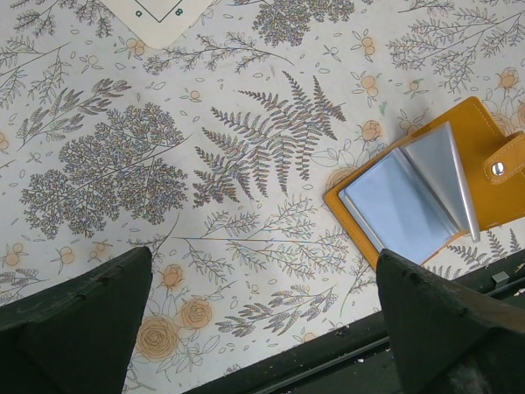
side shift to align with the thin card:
0.094 m left
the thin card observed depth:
0.330 m
